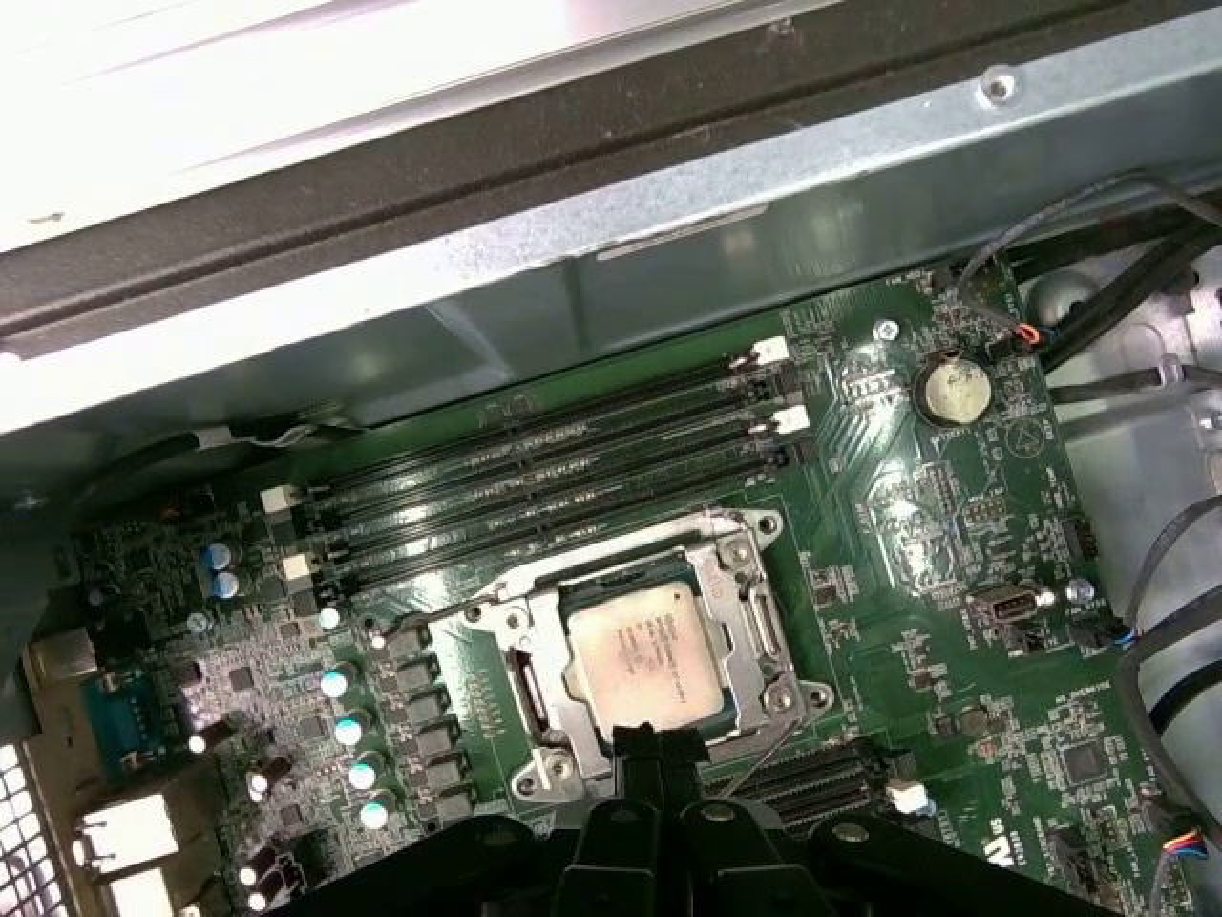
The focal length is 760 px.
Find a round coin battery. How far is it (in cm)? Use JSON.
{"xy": [949, 390], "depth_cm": 22.7}
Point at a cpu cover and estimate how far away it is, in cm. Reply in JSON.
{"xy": [749, 558], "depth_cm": 22.6}
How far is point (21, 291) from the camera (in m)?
0.082
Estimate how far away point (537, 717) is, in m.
0.230
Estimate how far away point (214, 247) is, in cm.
8.1
